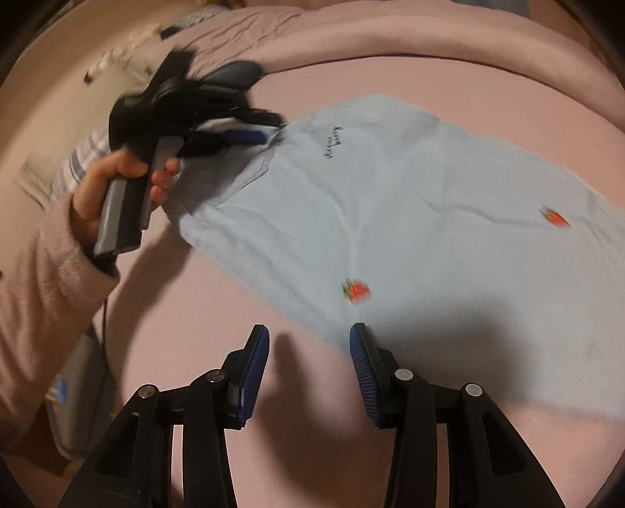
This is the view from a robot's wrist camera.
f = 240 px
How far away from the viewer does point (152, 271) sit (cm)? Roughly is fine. 21 cm
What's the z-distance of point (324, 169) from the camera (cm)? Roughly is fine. 17 cm
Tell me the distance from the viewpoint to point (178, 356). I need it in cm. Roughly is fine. 15 cm
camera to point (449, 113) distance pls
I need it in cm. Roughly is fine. 16 cm
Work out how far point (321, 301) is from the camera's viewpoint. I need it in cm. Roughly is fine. 13 cm
